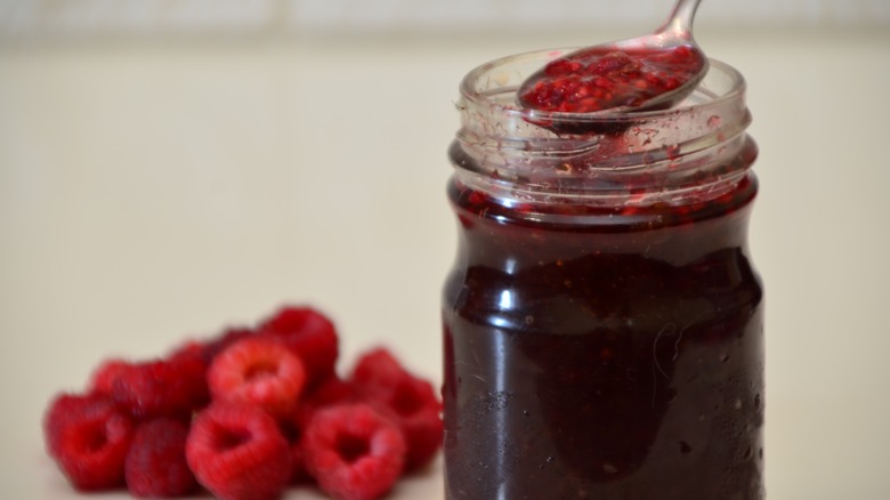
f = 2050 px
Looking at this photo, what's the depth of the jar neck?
Somewhere near 41.3 centimetres.

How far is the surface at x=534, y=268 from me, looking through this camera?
That's 42.2 centimetres.

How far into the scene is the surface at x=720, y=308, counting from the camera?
That's 42.5 centimetres.

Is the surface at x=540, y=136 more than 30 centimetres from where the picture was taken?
Yes

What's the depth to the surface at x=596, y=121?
Looks like 41.1 centimetres.

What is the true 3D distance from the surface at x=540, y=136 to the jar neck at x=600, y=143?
I'd say 1.4 centimetres.

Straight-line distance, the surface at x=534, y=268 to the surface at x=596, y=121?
Looks like 3.4 centimetres.

